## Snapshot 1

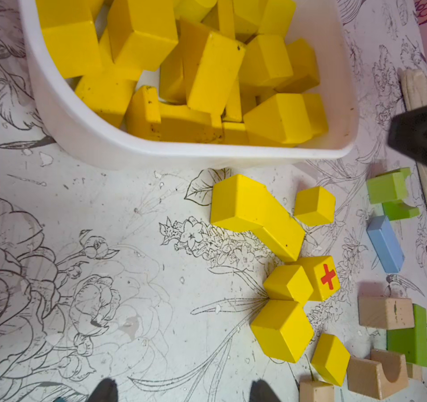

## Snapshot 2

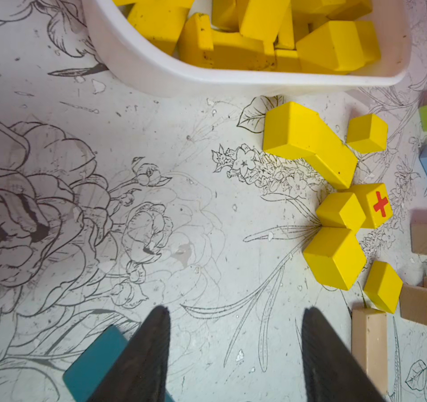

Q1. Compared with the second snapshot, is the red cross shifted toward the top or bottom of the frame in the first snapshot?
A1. bottom

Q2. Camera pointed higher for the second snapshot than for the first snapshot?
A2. no

